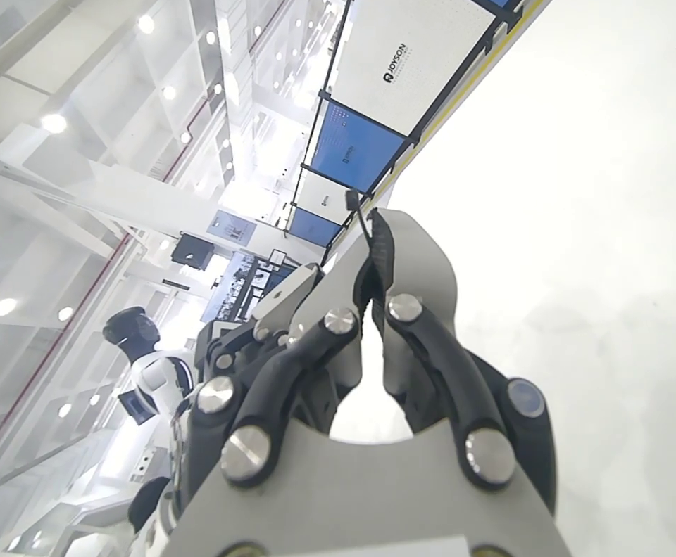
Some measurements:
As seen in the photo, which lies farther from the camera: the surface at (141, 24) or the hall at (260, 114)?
hall at (260, 114)
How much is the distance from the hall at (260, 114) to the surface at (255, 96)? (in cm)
38
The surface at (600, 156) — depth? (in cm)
18
